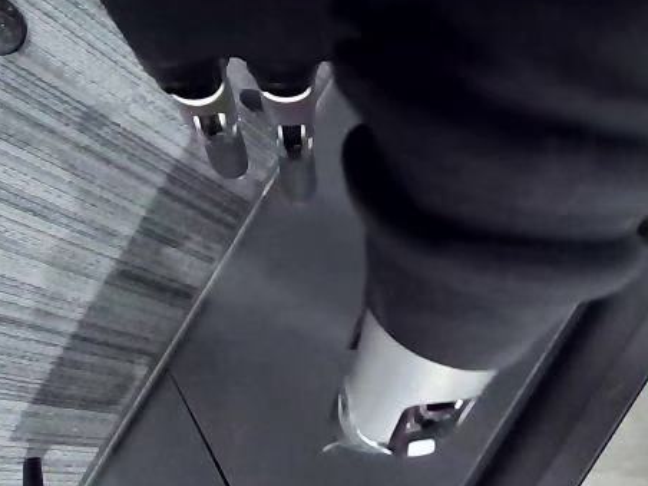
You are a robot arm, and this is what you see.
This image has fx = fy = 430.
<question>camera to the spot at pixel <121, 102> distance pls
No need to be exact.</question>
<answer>61 cm</answer>
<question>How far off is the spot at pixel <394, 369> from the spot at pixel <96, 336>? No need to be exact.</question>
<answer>74 cm</answer>
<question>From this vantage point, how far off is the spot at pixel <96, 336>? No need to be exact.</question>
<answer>71 cm</answer>
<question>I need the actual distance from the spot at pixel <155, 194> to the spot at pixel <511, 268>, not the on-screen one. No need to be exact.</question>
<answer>68 cm</answer>
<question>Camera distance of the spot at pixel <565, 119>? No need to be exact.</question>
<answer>5 cm</answer>
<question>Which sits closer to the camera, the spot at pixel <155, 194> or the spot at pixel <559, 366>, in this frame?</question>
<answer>the spot at pixel <559, 366></answer>
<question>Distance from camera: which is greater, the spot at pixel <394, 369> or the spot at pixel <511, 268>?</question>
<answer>the spot at pixel <394, 369></answer>
